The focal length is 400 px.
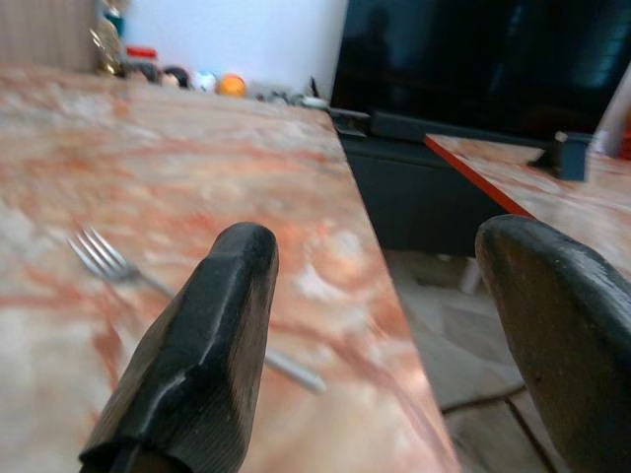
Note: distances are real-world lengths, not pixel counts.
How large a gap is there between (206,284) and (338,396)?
0.572ft

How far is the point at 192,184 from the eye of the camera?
0.440m

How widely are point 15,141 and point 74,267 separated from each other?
299 mm

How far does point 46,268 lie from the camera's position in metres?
0.275

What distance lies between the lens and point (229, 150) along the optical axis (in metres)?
0.569

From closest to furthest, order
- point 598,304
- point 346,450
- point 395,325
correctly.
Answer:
1. point 598,304
2. point 346,450
3. point 395,325

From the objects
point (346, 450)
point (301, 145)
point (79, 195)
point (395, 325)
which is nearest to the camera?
point (346, 450)

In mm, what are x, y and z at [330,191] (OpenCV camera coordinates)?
(18, -51, 489)

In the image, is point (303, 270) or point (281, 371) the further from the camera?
point (303, 270)

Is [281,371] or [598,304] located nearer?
[598,304]

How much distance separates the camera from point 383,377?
23.7cm

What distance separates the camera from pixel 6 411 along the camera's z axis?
18.3 centimetres

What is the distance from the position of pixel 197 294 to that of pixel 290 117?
79.1 centimetres

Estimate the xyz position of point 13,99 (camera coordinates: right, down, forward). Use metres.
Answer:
(-0.477, -0.212, 0.624)

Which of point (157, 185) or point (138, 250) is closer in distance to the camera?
point (138, 250)

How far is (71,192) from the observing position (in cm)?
37.9

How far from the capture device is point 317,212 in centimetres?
42.7

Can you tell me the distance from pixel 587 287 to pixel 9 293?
30.2 cm

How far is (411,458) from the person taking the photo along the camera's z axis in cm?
19.5

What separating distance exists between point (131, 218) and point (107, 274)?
0.087 m

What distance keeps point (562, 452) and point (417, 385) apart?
0.565ft

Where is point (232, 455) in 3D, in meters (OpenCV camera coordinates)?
(-0.014, 0.036, 0.065)

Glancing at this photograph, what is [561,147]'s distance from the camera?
72.4cm
